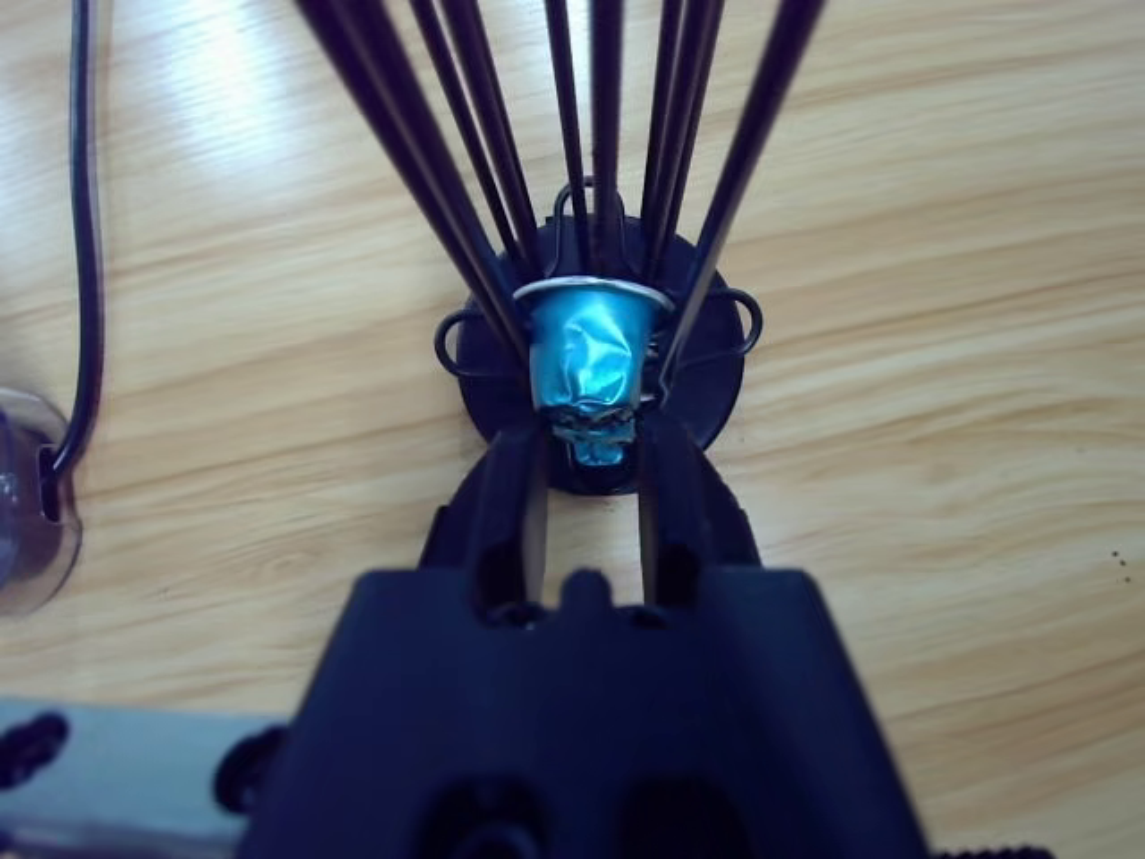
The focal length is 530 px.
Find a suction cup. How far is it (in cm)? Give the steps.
Position in the image: (42, 528)
Edge pixels: (41, 399), (41, 605)
Span in the image = 605 − 399 = 206 px
Real span ≈ 8.3 cm
Distance from the camera = focal length × real span ÷ span in the image = 530 × 8.3 ÷ 206 = 21.4 cm
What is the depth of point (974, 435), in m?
0.204
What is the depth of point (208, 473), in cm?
21.1
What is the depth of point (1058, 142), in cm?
21.6
